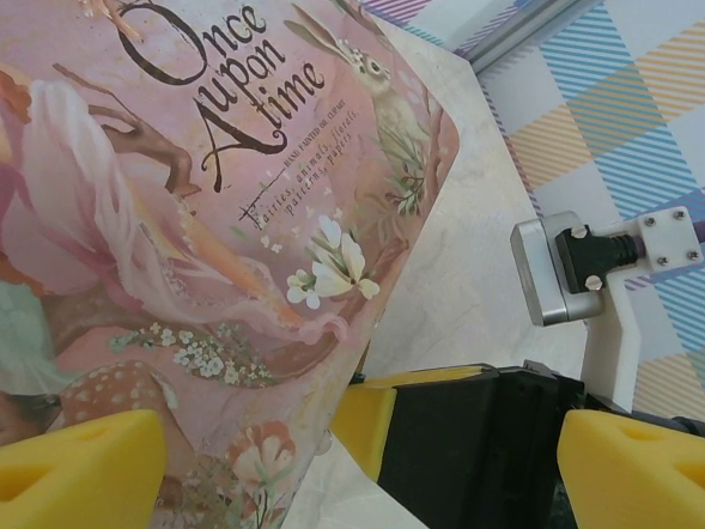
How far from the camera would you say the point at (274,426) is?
13.3 cm.
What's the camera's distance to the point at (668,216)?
15.4 cm.
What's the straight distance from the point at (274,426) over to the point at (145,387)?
3.8 cm.
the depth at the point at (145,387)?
11.2 cm.
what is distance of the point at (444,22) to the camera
58.0 cm.
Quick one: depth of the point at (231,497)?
12.1 cm.
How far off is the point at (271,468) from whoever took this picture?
13.0 cm.
